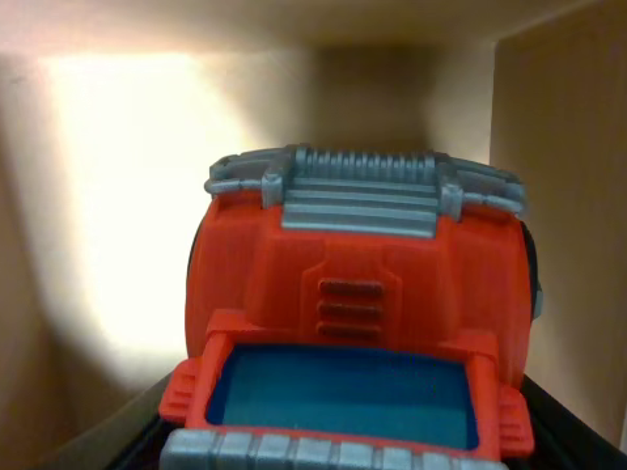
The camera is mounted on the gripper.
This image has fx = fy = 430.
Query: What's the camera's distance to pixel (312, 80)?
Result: 15.6 cm
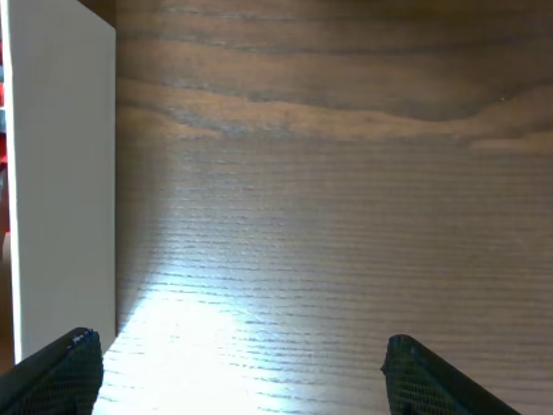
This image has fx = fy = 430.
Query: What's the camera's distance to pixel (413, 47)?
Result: 23.7 cm
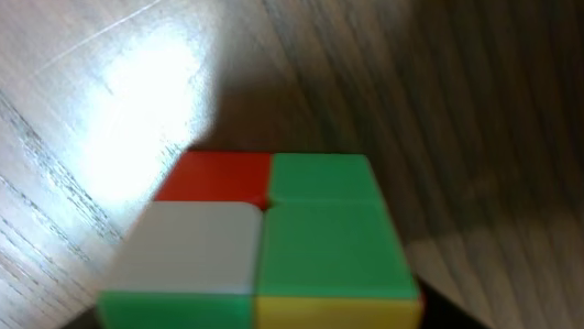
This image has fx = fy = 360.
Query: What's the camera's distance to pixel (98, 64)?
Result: 8.6 cm
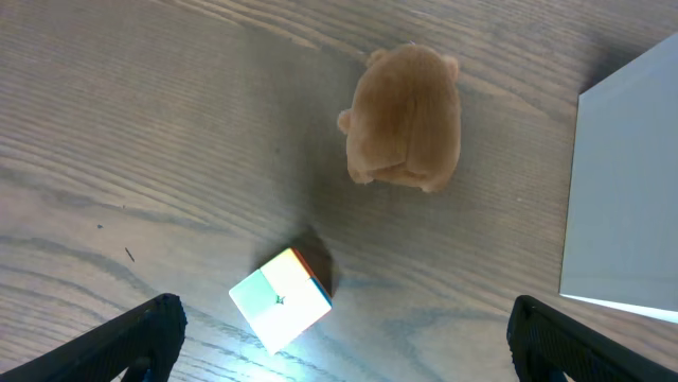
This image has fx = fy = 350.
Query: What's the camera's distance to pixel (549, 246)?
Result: 28.9 cm
